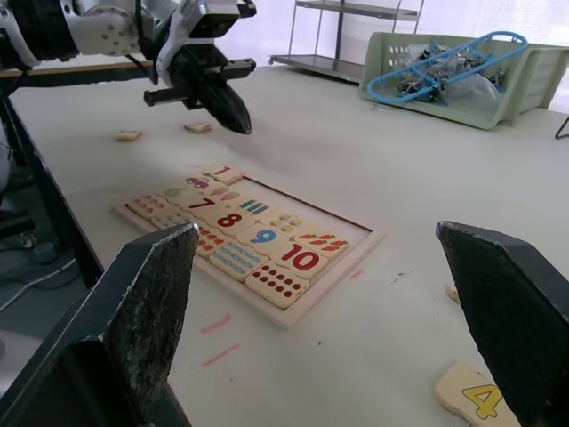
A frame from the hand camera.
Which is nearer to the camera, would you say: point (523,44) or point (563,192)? point (563,192)
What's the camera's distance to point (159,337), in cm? roughly 7.4 cm
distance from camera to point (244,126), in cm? roughly 34.5 cm
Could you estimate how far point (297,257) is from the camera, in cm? roughly 24.7 cm
